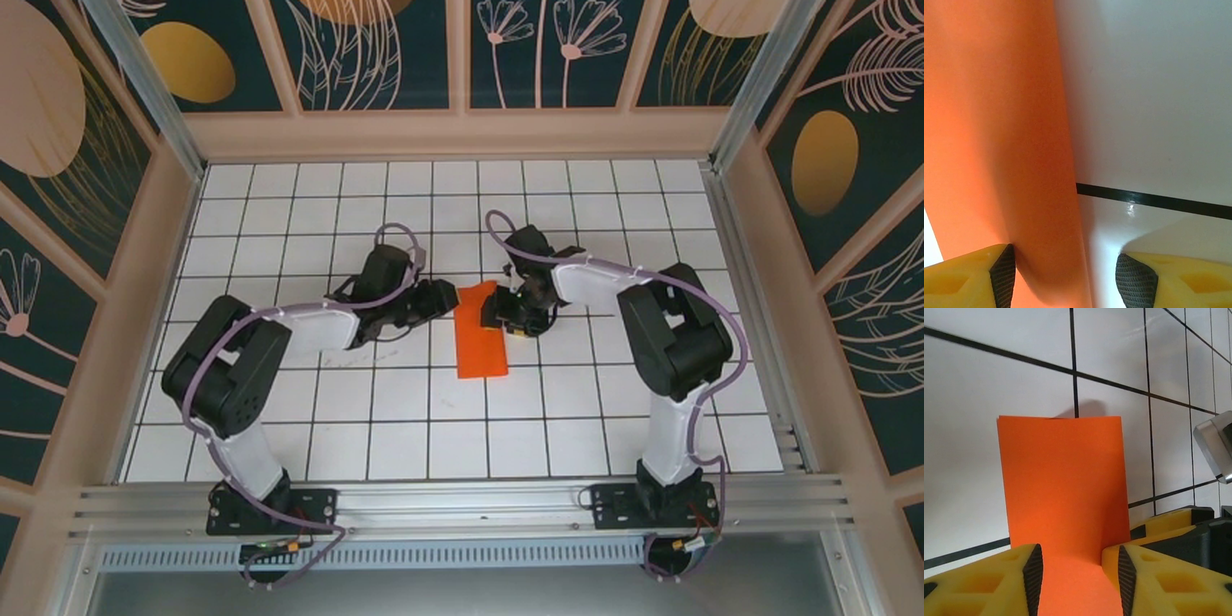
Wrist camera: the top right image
- In the wrist view, how should the gripper be shifted to sit in line with the paper sheet seen at 983,131?
- Left by 2.5 cm, then up by 4.8 cm
